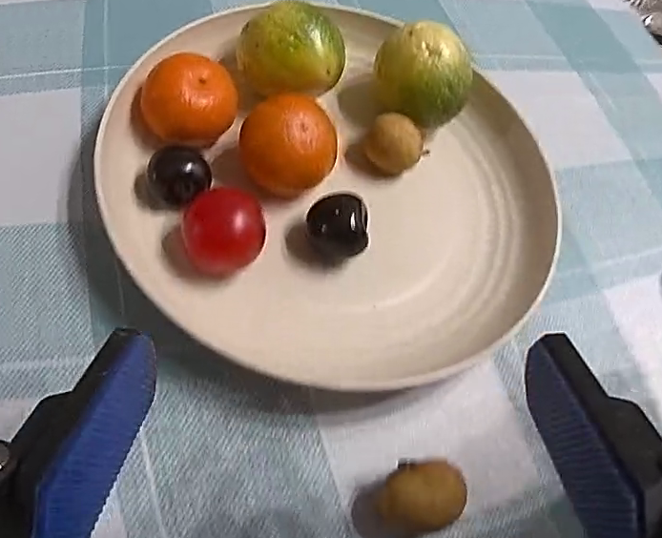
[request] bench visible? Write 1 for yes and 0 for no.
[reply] 0
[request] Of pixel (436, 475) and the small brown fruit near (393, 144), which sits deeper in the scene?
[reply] the small brown fruit near (393, 144)
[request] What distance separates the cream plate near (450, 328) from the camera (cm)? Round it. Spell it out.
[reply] twenty-five centimetres
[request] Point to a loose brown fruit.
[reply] (422, 495)
